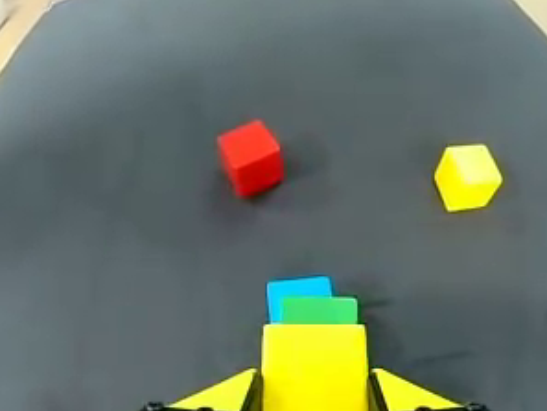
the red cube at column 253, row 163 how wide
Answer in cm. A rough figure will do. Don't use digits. Three centimetres
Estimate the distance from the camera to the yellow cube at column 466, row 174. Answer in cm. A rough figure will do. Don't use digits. Twenty-two centimetres
